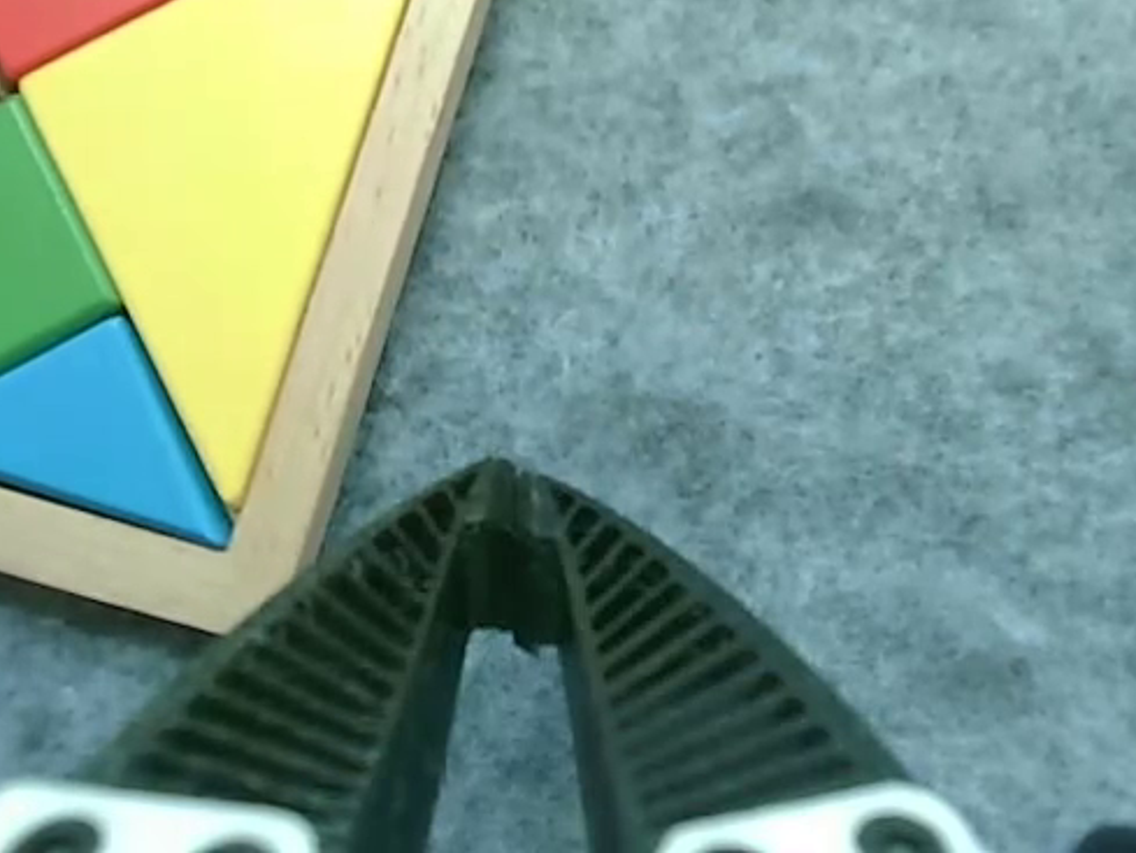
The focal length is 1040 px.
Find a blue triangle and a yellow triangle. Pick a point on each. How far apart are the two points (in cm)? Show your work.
Blue triangle: at (80, 428), depth ≈ 13.2 cm
Yellow triangle: at (203, 126), depth ≈ 14.0 cm
Offset in the image plane ≈ 4.1 cm
Depth offset = 14.0 − 13.2 = 0.8 cm
Total distance = √(offset in the image plane² + depth offset²) = √(4.1² + 0.8²) = 4.2 cm
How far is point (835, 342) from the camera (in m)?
0.142
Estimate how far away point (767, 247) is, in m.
0.145
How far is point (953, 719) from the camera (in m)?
0.132
